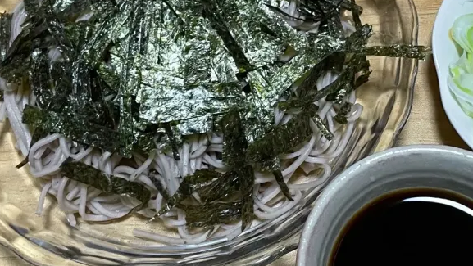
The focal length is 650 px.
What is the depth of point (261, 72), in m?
0.256
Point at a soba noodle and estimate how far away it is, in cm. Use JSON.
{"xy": [158, 160], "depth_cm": 26.0}
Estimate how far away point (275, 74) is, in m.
0.256
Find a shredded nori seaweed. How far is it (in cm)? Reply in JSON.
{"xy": [104, 181], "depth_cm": 25.6}
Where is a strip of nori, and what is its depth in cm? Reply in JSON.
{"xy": [72, 128], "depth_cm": 25.6}
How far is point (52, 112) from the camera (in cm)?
25.7
